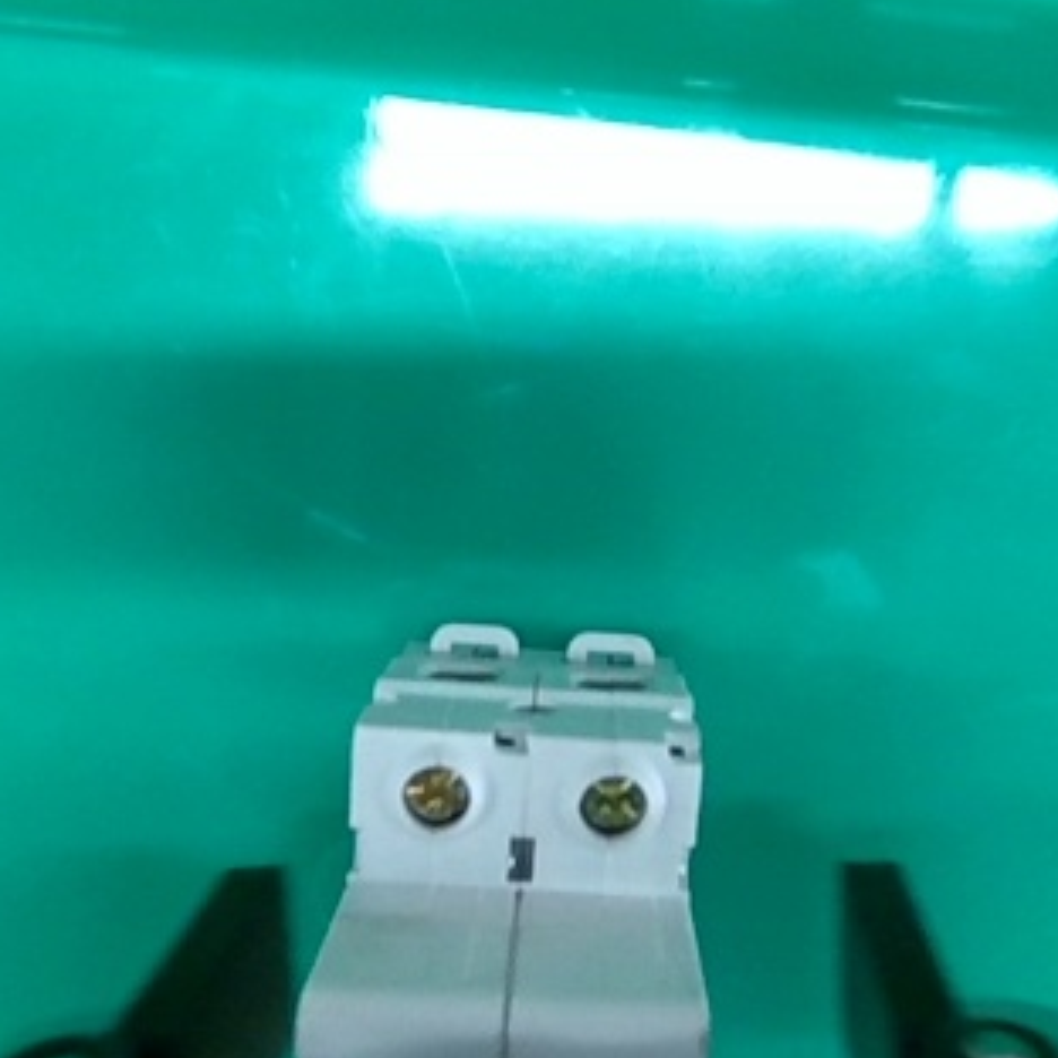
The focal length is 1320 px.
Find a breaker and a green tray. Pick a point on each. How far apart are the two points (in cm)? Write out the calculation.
Breaker: pixel (500, 1029), depth ≈ 11.5 cm
Green tray: pixel (178, 245), depth ≈ 16.6 cm
Difference in the image plane ≈ 9.0 cm
Depth difference = 16.6 - 11.5 = 5.1 cm
Straight-line distance = √(difference in the image plane² + depth difference²) = √(9.0² + 5.1²) = 10.3 cm
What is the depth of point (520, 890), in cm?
13.3
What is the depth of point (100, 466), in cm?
16.9
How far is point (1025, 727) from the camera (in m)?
0.18
